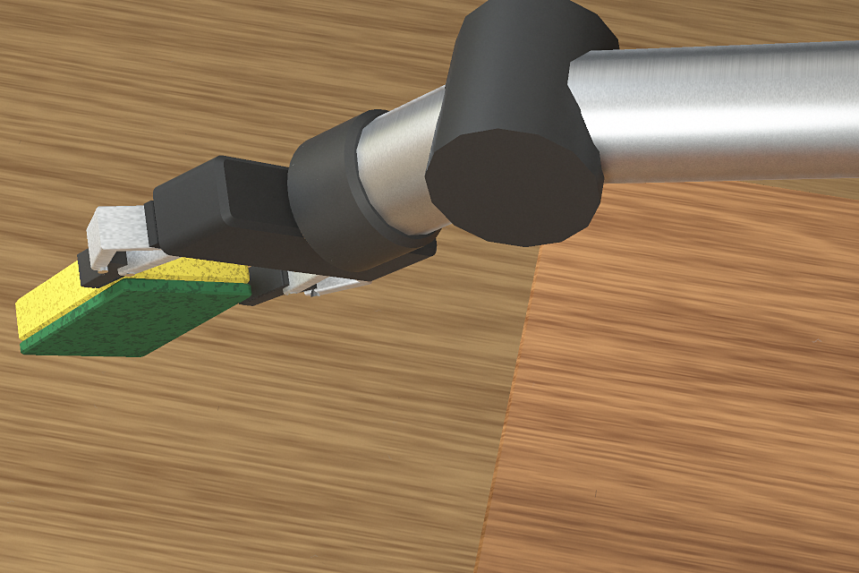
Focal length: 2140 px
Prompt: Kindly provide the distance between the point at (x=255, y=275) and the sponge near (x=127, y=309).
A. 40 millimetres
B. 70 millimetres
Response: B. 70 millimetres

Prompt: What distance separates the sponge near (x=127, y=309) from the camera?
A. 1456 millimetres
B. 986 millimetres
Response: B. 986 millimetres

Prompt: What distance is the point at (x=255, y=275) from the camera at?
A. 4692 millimetres
B. 1025 millimetres
C. 2193 millimetres
Response: B. 1025 millimetres

Prompt: Between the point at (x=230, y=316) and the point at (x=803, y=243), how far is it?
A. 700 millimetres
B. 1027 millimetres
Response: B. 1027 millimetres

Prompt: From the point at (x=239, y=253), how far is the point at (x=115, y=349)?
A. 493 millimetres
B. 277 millimetres
C. 155 millimetres
Response: C. 155 millimetres

Prompt: how far apart the point at (x=275, y=448) and the point at (x=223, y=0)
A. 303 millimetres
B. 614 millimetres
Response: B. 614 millimetres

Prompt: what is distance of the point at (x=115, y=349) to the camera
A. 1053 millimetres
B. 2277 millimetres
Response: A. 1053 millimetres

Prompt: distance camera the point at (x=803, y=243)
A. 1218 millimetres
B. 1838 millimetres
Response: A. 1218 millimetres

